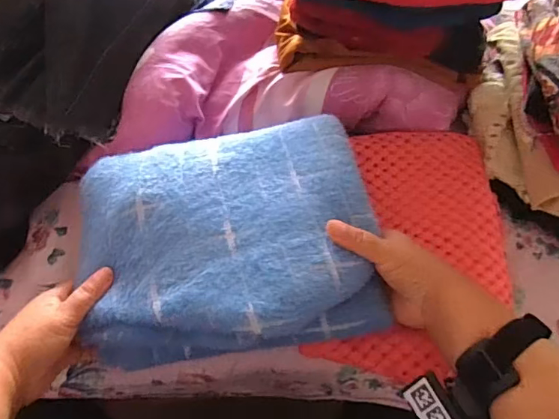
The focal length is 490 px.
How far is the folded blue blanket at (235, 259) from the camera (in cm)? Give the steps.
Endpoints: (78, 271), (377, 221)
Physical size ≈ 27.3 cm
Size in the image = √((377 − 78)² + (271 − 221)²) = 303 px
Depth = focal length × physical size / size in the image = 490 × 27.3 / 303 = 44.1 cm
